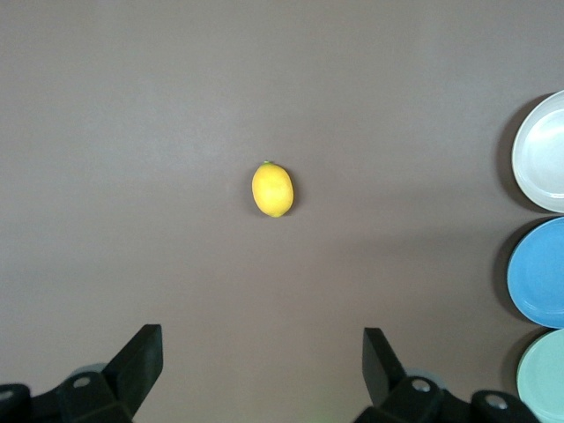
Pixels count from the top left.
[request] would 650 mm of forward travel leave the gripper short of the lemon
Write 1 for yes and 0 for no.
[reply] 0
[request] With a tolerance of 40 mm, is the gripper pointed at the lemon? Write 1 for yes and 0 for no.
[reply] 0
